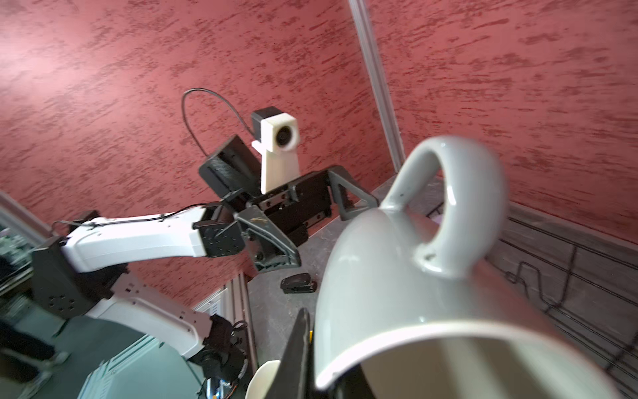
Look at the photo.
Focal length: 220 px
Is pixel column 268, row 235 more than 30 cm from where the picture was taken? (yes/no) no
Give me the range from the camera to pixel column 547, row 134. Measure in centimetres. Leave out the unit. 43
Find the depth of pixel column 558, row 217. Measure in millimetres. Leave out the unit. 484
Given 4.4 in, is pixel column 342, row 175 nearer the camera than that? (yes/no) no
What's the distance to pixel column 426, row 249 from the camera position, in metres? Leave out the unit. 0.07
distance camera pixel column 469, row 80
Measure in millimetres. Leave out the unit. 505
